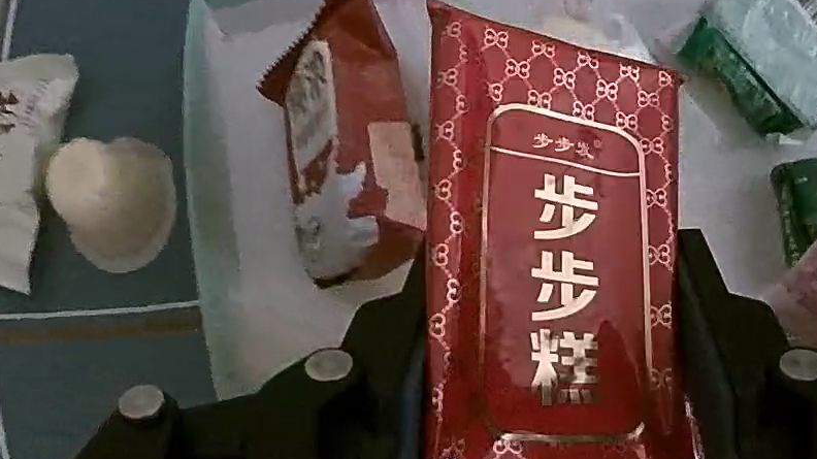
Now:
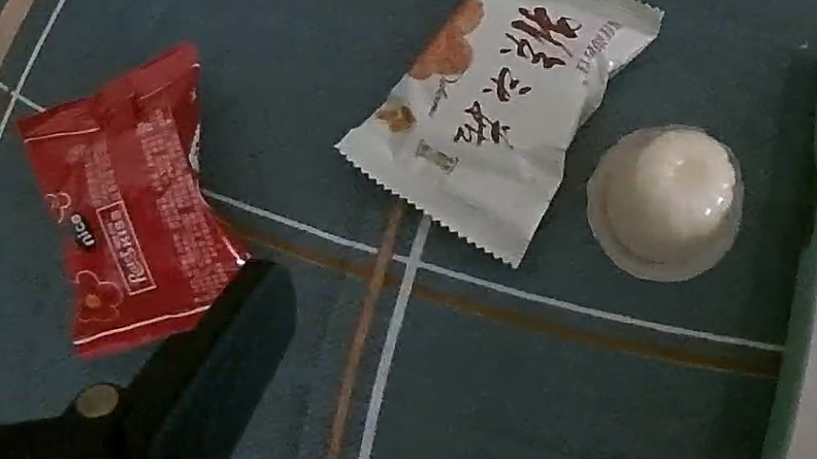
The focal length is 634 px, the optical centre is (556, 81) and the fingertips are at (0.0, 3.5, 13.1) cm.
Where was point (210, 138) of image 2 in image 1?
out of view
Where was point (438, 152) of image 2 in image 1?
out of view
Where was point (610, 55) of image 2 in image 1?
[47, 105]
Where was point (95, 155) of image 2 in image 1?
out of view
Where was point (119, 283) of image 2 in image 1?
out of view
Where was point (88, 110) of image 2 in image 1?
out of view
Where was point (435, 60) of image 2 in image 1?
out of view
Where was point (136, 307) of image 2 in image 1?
out of view
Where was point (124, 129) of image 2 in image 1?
out of view
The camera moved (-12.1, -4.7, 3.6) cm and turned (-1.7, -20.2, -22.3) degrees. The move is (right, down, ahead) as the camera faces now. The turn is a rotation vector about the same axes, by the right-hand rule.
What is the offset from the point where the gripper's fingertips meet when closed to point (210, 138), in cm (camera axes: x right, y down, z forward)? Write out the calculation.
In image 1: out of view, so can't triangulate
Depth by eye ≈ 19.8 cm
Right of the camera ≈ -12.1 cm
Down from the camera ≈ 2.0 cm
From the fingertips = (right, down, depth) - fingertips = (-12.1, 2.0, 19.8) - (0.0, 3.5, 13.1) = (-12.1, -1.5, 6.7) cm
Between the fingers? no
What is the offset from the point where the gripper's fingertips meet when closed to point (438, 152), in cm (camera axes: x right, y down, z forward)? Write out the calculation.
In image 1: out of view, so can't triangulate
Depth by eye ≈ 18.3 cm
Right of the camera = (x - centre x) * depth / focal length = (438 - 556) * 18.3 / 634 = -3.4 cm
Down from the camera = (y - centre y) * depth / focal length = (152 - 81) * 18.3 / 634 = 2.0 cm
From the fingertips = (right, down, depth) - fingertips = (-3.4, 2.0, 18.3) - (0.0, 3.5, 13.1) = (-3.4, -1.5, 5.2) cm
Between the fingers? no
